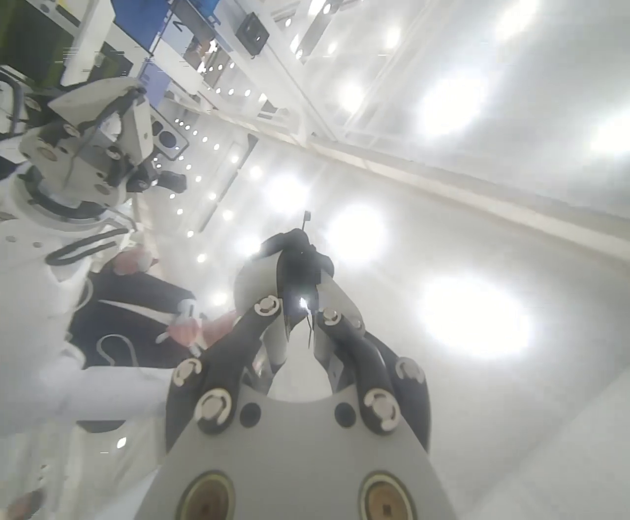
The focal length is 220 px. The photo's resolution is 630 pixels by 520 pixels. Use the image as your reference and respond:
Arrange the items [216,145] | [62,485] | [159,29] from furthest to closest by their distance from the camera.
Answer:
[216,145], [159,29], [62,485]

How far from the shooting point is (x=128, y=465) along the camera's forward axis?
14.206 feet

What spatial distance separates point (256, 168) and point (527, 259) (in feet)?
19.858

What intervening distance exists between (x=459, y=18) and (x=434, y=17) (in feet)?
1.639

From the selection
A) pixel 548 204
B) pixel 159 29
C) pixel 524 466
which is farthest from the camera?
pixel 159 29

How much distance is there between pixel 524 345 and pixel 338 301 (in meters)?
4.217

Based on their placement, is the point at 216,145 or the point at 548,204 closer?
the point at 548,204

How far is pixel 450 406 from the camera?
3.390 meters

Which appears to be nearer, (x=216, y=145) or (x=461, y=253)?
(x=461, y=253)

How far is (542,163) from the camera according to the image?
275.2 cm

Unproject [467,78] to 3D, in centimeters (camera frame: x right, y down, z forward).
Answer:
(259.8, -282.8, 345.6)

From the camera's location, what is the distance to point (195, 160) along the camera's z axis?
701.0 centimetres

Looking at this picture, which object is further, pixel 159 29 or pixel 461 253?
pixel 159 29

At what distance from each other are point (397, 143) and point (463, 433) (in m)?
4.873

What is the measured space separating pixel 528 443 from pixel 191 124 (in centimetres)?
1035.8

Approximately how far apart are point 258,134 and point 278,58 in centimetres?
224.1

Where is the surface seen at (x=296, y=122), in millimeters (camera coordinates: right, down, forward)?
(-154, -3227, 5214)

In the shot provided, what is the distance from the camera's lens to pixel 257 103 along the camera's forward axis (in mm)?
6252

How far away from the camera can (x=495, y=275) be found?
3.002 metres

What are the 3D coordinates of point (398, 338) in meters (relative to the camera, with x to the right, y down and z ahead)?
(1.583, 1.325, 3.615)

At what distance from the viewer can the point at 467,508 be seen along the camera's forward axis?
3316mm

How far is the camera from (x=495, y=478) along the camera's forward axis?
3.159 m

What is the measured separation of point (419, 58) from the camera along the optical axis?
4.042 metres
